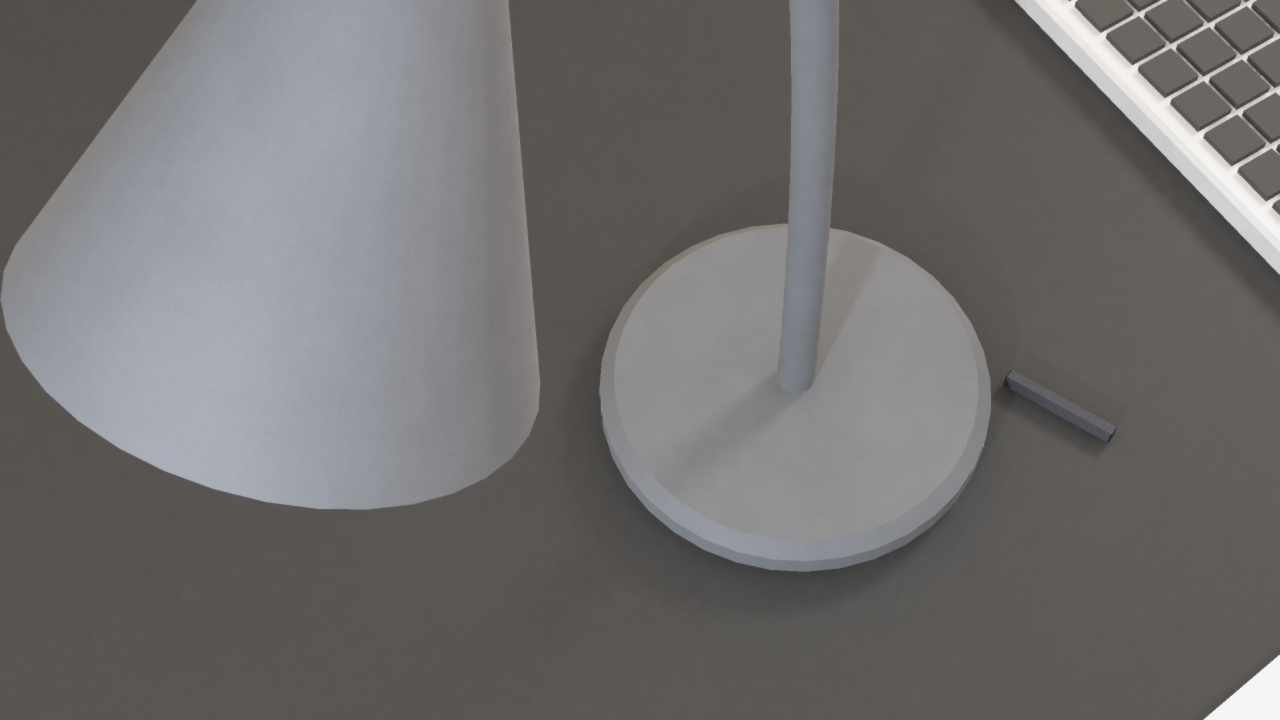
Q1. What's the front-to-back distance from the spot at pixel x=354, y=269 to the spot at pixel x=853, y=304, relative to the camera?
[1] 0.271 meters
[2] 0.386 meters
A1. 2

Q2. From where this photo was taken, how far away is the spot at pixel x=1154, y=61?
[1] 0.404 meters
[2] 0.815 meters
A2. 2

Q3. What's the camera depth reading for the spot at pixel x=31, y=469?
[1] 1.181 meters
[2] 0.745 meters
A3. 2

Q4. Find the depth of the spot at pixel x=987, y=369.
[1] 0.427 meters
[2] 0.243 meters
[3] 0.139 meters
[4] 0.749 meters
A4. 4

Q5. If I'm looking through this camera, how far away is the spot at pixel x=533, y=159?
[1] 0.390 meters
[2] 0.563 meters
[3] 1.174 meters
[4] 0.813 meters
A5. 4

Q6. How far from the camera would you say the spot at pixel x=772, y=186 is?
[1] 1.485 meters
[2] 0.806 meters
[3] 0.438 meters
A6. 2

